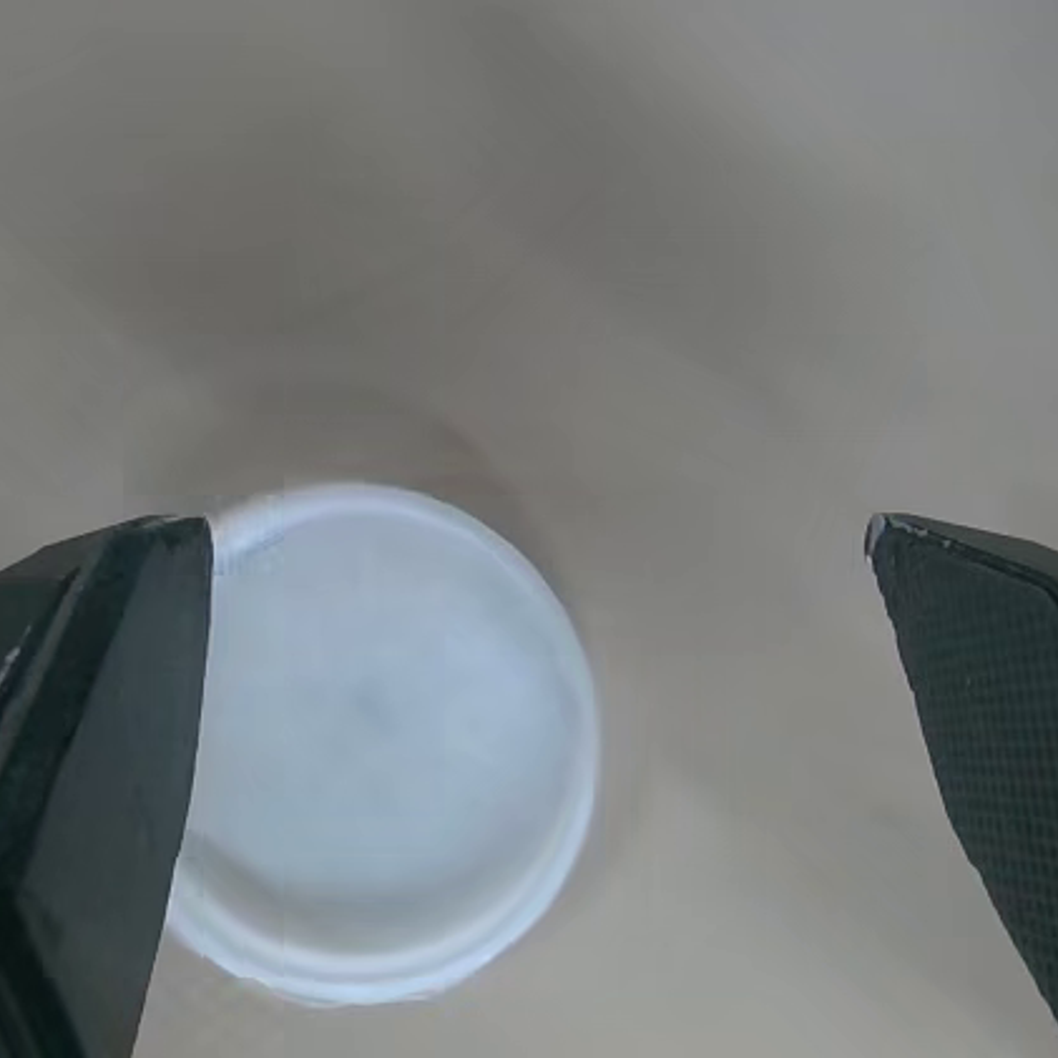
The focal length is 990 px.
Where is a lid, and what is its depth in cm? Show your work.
Location: (383, 732)
Opposite edges: (364, 1002), (423, 496)
Apparent span = √((423 − 364)² + (1002 − 496)²) = 509 px
Physical span ≈ 6.9 cm
Distance = focal length × physical span / apparent span = 990 × 6.9 / 509 = 13.4 cm
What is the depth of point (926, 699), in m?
0.092
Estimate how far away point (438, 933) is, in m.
0.133
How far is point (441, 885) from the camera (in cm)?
13.5
